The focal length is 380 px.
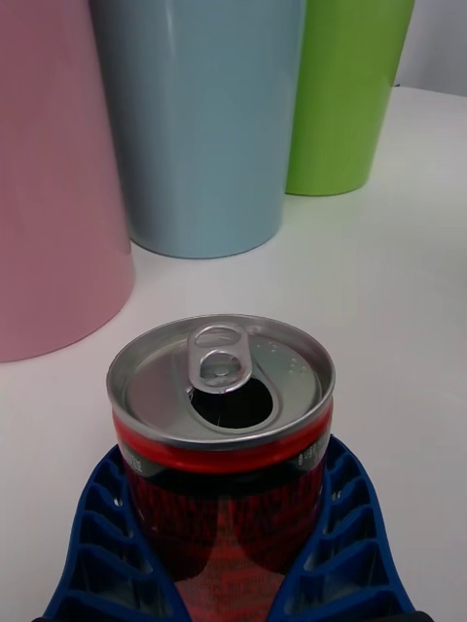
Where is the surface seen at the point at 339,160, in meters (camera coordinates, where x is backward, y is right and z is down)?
(-0.380, 0.107, -0.152)

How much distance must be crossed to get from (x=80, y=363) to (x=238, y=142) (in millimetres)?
178

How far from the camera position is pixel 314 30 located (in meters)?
0.307

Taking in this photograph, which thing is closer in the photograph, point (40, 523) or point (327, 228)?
point (40, 523)

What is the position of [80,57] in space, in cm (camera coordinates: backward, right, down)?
(-18.0, -7.2, -12.1)

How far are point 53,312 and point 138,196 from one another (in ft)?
0.390

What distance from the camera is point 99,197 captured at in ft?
0.713

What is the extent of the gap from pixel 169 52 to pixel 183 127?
0.041 m

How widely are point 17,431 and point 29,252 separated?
9.4 cm

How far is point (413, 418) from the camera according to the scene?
0.656 feet

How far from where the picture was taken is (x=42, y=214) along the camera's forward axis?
190 mm

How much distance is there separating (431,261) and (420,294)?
4.9 centimetres

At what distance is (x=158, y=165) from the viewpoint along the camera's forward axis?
0.875 ft

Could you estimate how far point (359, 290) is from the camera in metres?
0.283

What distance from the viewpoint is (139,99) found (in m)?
0.240

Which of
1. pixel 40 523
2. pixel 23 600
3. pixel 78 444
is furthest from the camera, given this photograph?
pixel 78 444

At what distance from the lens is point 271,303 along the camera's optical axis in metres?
0.274

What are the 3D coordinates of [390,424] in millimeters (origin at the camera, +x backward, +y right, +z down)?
(-197, 82, 58)

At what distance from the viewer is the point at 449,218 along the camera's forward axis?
36.5 cm

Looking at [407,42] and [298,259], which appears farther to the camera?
[407,42]

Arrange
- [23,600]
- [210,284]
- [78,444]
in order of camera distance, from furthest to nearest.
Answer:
[210,284], [78,444], [23,600]

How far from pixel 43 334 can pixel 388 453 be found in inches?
7.95

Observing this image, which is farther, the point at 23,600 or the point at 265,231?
the point at 265,231
